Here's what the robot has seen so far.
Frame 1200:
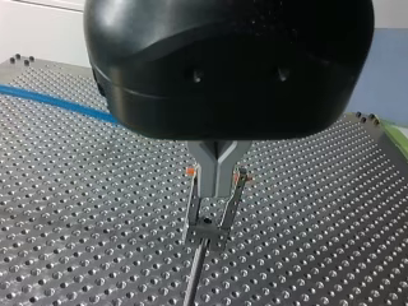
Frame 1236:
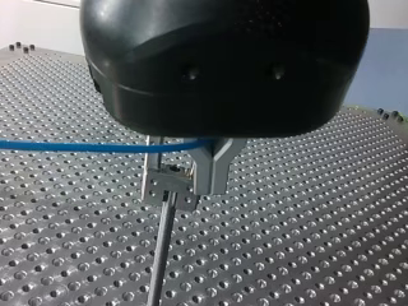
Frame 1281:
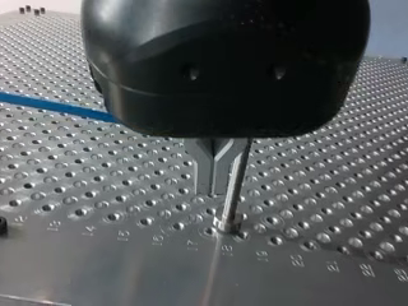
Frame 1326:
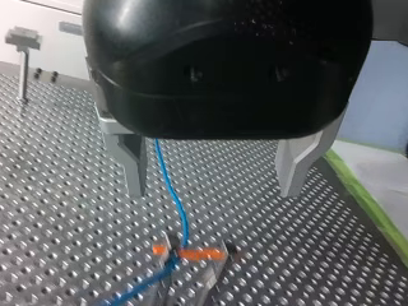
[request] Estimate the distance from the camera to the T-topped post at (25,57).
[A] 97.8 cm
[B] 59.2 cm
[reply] [B]
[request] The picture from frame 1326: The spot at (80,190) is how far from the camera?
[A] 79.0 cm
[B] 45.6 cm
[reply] [B]
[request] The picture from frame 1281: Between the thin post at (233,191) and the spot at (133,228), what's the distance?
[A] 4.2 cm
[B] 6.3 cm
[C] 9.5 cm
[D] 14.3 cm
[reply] [B]
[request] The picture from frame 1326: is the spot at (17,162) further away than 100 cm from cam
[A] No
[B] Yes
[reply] [A]
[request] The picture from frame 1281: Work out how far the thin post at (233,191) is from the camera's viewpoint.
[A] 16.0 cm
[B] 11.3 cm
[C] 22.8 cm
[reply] [C]
